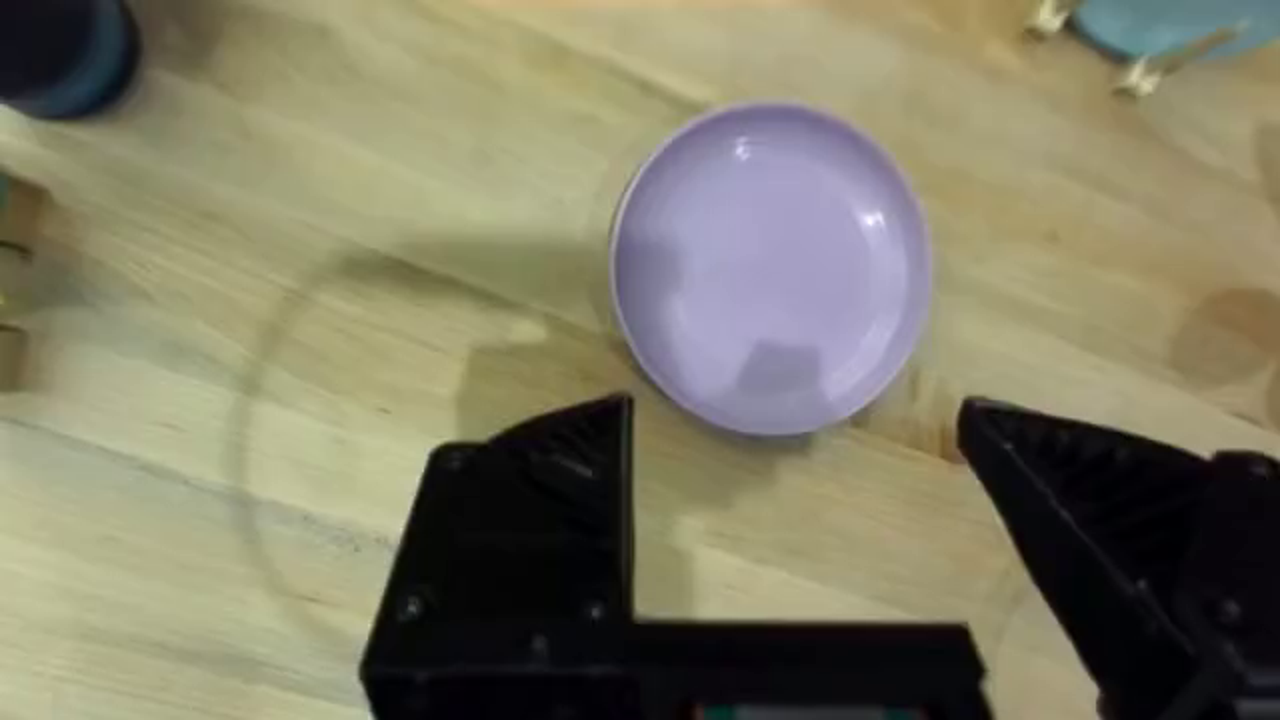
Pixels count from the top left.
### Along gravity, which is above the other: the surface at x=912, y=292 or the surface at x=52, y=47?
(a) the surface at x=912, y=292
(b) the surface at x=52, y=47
b

